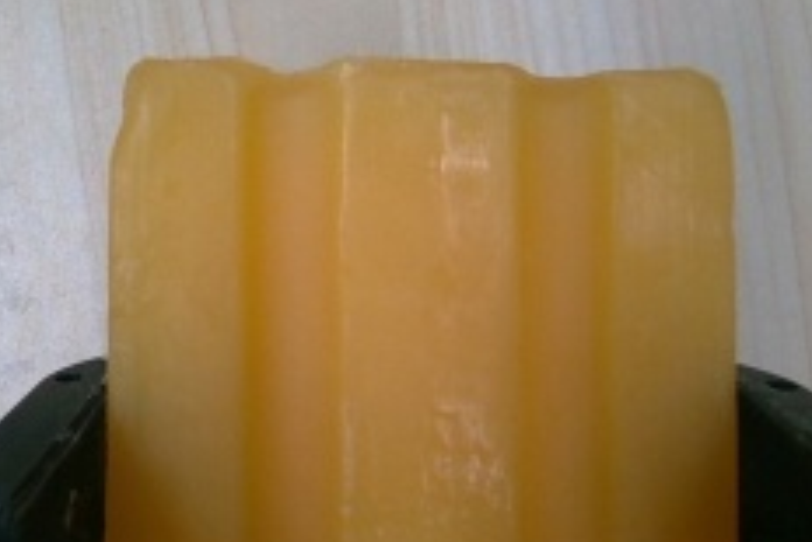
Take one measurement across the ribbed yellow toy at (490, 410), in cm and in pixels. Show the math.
Actual size ≈ 6.5 cm
Edges: (110, 410), (733, 410)
Size in the image = 733 - 110 = 623 px
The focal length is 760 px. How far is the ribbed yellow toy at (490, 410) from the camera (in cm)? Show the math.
Distance = focal length * actual size / size in the image = 760 * 6.5 / 623 = 7.9 cm
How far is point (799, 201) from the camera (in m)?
0.174
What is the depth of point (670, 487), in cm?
7.9
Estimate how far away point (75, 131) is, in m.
0.171
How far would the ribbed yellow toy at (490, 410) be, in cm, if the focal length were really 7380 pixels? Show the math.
Distance = focal length * actual size / size in the image = 7380 * 6.5 / 623 = 77.0 cm
